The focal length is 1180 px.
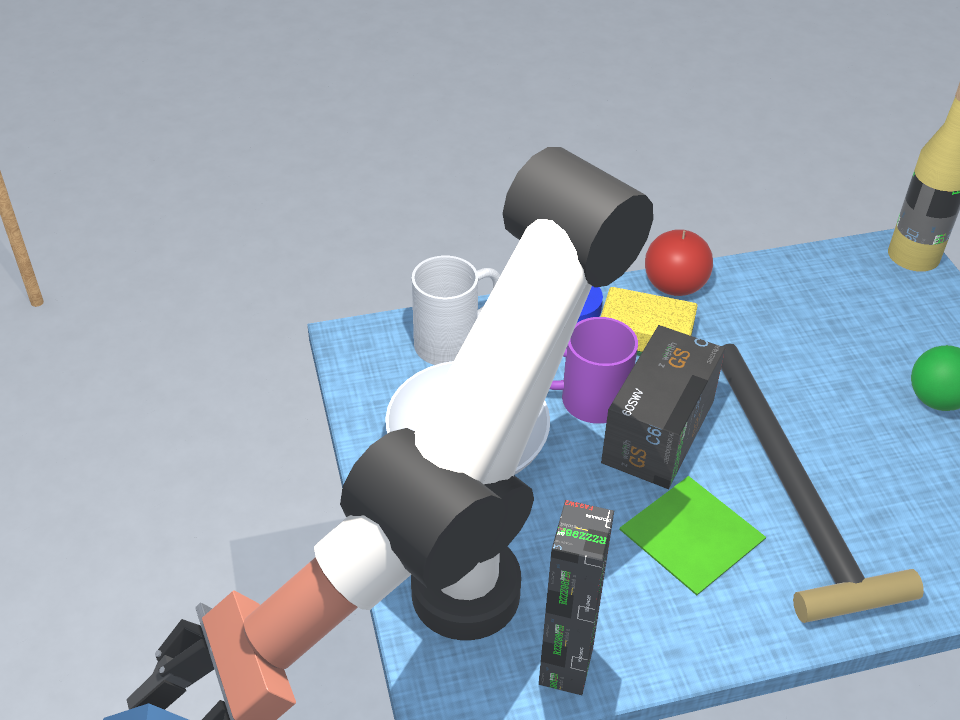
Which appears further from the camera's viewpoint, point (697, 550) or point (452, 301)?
point (452, 301)

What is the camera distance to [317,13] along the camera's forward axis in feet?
11.800

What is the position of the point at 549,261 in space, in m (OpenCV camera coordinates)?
(0.047, -0.067, 0.801)

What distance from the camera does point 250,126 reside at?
3.165 metres

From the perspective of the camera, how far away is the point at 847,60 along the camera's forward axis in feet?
11.313

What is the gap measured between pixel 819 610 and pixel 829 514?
109 mm

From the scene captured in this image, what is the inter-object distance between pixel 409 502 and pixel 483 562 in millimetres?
253

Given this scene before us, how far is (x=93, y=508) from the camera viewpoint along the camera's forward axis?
2.254m

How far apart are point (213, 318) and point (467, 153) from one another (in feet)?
2.796

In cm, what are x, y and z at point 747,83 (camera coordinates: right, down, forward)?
(75.9, -78.4, 335.2)

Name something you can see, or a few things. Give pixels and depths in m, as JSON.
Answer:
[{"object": "ball", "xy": [938, 378], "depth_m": 1.172}, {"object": "box", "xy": [662, 406], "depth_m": 1.104}]

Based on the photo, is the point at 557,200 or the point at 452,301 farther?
the point at 452,301

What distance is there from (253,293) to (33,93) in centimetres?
108.6

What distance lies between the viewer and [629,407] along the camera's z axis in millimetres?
1102

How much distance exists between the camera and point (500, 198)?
2.958 m

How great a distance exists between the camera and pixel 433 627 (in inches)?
39.83

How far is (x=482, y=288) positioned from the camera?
271.7 cm
